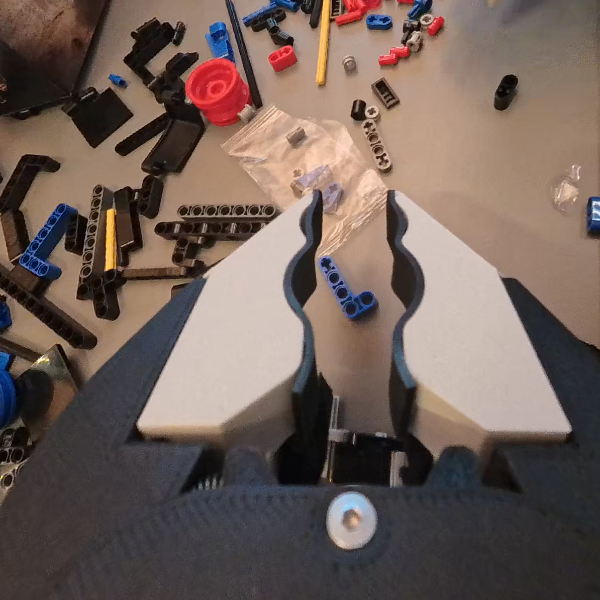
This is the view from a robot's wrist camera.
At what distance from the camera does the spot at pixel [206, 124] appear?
23 centimeters

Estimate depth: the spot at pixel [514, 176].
17 centimeters

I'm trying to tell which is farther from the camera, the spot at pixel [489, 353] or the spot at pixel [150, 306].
the spot at pixel [150, 306]

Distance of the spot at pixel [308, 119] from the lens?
20 centimeters

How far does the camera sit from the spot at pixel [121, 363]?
8 centimeters

